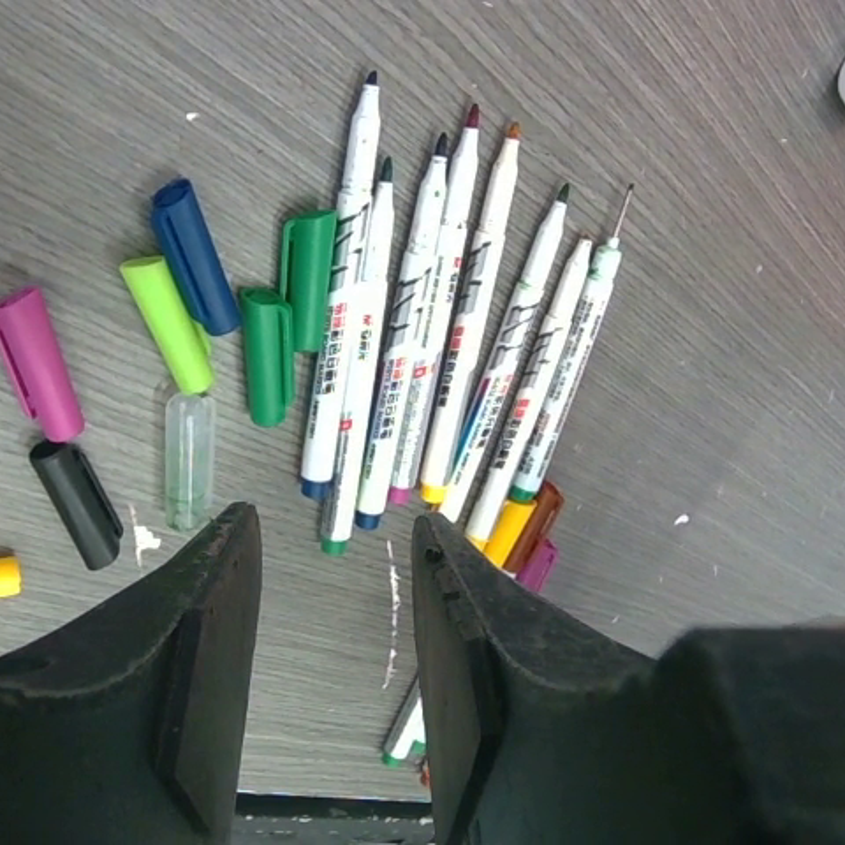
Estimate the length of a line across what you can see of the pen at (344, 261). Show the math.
True span ~ 13.0 cm
Edge pixels: (313, 496), (370, 74)
Apparent span = sqrt((370 - 313)**2 + (496 - 74)**2) = 426 px
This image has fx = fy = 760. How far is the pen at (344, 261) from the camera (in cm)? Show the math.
Distance from the camera = focal length * true span / apparent span = 760 * 13.0 / 426 = 23.2 cm
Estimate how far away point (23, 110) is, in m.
0.17
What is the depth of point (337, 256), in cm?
22.2
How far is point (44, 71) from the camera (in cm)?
17.4
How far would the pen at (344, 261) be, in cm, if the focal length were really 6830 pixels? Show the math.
Distance from the camera = focal length * true span / apparent span = 6830 * 13.0 / 426 = 208.4 cm
